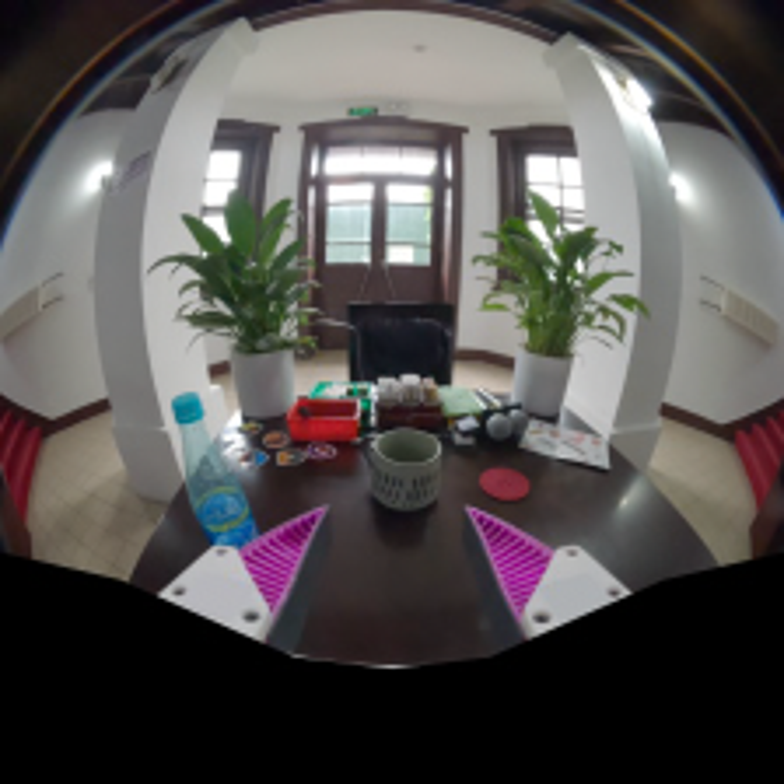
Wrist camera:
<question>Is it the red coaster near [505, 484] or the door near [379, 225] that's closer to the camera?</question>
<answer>the red coaster</answer>
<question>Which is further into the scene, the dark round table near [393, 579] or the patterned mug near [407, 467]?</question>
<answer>the patterned mug</answer>
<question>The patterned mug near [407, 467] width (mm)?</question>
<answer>97 millimeters</answer>
